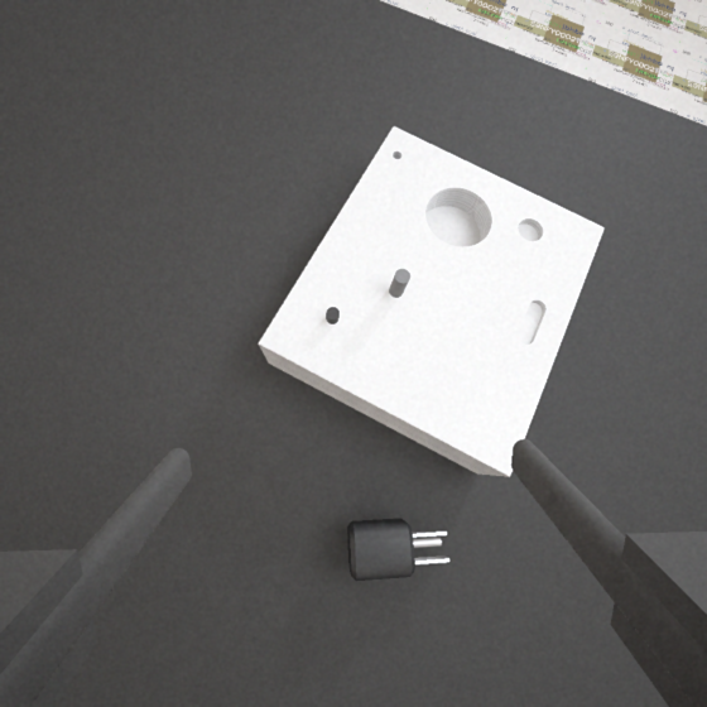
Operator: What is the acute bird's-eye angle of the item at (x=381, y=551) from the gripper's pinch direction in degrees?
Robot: 1 deg
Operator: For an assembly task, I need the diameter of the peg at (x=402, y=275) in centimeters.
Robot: 0.8 cm
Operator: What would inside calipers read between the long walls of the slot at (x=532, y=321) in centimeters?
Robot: 1.0 cm
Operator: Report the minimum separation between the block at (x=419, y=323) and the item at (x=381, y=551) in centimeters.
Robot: 3.8 cm
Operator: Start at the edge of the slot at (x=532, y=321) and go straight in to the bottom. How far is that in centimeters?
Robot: 0.4 cm
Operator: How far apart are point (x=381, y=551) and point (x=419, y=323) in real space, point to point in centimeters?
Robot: 11.7 cm
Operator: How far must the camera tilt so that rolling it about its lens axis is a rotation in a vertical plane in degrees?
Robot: 74 deg
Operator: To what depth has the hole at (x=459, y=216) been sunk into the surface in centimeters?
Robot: 1.8 cm
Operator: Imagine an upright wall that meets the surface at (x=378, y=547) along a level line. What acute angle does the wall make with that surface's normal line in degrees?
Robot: 2 deg
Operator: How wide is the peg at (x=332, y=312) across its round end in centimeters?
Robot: 0.7 cm
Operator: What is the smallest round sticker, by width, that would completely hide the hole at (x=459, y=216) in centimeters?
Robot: 4.0 cm
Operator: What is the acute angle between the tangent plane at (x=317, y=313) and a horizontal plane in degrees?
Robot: 0 deg
